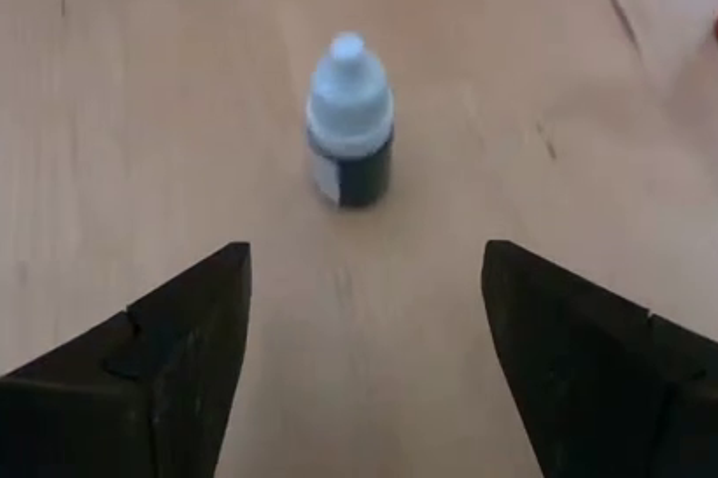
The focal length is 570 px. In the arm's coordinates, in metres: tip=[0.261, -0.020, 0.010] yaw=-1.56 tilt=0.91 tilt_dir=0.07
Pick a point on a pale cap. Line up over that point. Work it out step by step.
Pale cap: at (349, 126)
Going straight down, the gripper lands at: (374, 302)
Offset right in the image: about -0.004 m
Offset up in the image: about 0.024 m
Image right, in the arm's axes = (cos(yaw), sin(yaw)) = (cos(-1.56), sin(-1.56)) = (0.011, -1.000)
Image up, in the arm's axes = (-sin(yaw), cos(yaw)) = (1.000, 0.011)
Move = offset right * image right + offset up * image up = -0.004 * (0.011, -1.000) + 0.024 * (1.000, 0.011) = (0.024, 0.004) m
New position = tip + move = (0.261, -0.020) + (0.024, 0.004) = (0.285, -0.016) m
Distance to move = sqrt(0.024^2 + 0.004^2) = 0.024 m
Lined up before moving (within 0.02 m)? 0.024 >= 0.02, so no
